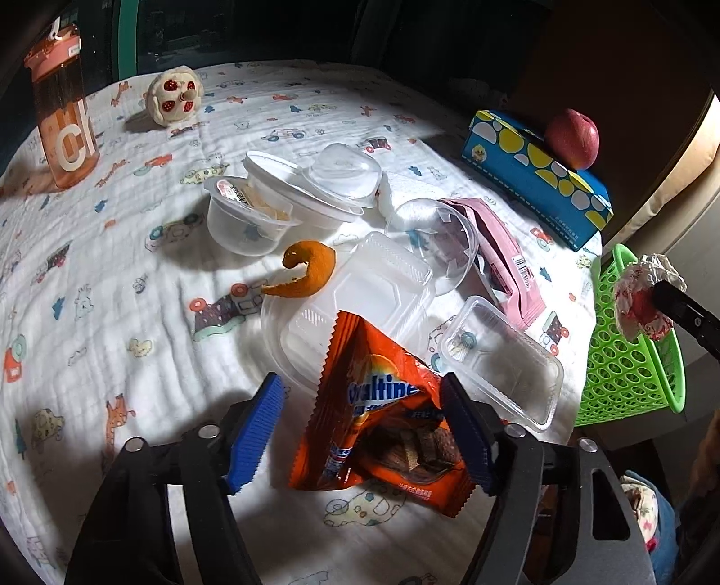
Based on this photo, what's the distance between the spot at 168,376 and the spot at 594,278? [meters] Leave out the unit. Answer: 0.436
Compute the depth of the spot at 137,194 in camera coordinates. [meters] Leave out the unit. Answer: 0.180
What is the distance between the camera and the spot at 535,150? [meters] Leave out the unit. Answer: 0.251
What's the camera depth reading for the spot at 168,206? [meters] Leave out the unit. Answer: 0.181
